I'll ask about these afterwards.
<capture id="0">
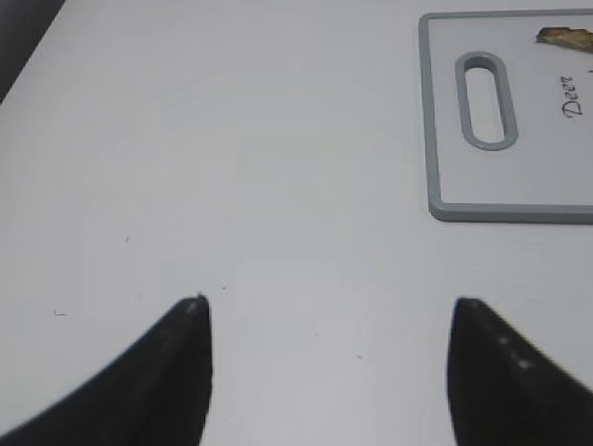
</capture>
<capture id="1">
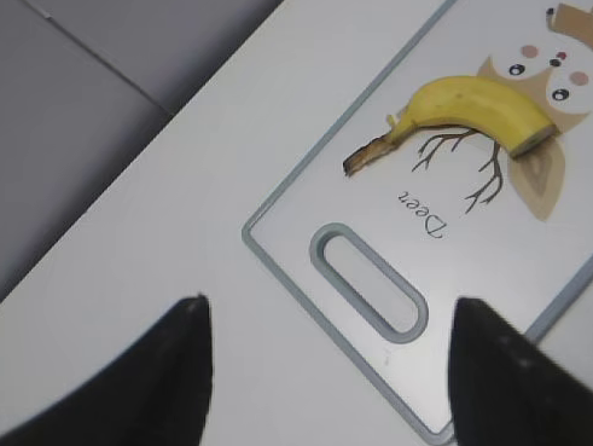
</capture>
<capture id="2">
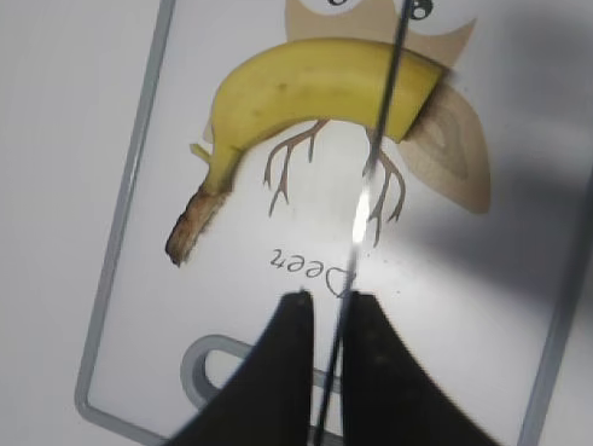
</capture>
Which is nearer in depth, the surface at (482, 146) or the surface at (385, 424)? the surface at (385, 424)
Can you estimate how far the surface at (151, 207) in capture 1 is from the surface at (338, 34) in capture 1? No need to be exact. 24 cm
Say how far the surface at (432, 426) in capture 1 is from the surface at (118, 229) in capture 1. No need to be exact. 34 cm
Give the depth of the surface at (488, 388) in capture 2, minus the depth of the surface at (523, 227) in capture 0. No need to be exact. -13 cm
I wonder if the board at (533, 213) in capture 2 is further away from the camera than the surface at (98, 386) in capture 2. nope
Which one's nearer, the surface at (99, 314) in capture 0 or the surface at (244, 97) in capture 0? the surface at (99, 314) in capture 0
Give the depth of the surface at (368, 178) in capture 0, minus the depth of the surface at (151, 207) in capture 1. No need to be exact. -13 cm
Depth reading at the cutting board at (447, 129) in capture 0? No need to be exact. 46 cm
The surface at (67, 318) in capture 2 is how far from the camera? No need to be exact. 34 cm
